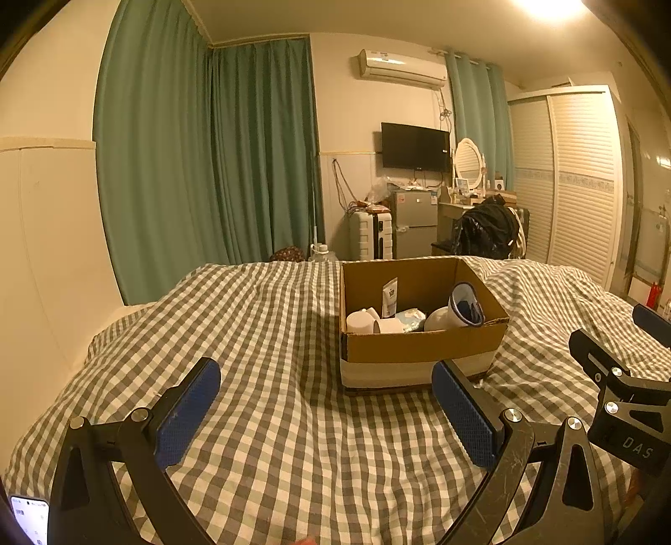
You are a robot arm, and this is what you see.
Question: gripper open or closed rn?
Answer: Open, jaws spread apart.

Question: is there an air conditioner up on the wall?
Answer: Yes, a white one is mounted high on the wall.

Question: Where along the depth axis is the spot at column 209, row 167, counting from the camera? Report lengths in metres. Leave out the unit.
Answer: 1.82

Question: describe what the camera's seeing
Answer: A bedroom with an open cardboard box of white items on a checked bedspread, black gripper jaws in the foreground, and green curtains, a TV and a louvered wardrobe behind.

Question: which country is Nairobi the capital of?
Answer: Nairobi is the capital of Kenya.

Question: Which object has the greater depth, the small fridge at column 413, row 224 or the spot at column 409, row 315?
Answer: small fridge

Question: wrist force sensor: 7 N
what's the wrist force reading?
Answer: The wrist force sensor reads 7 N.

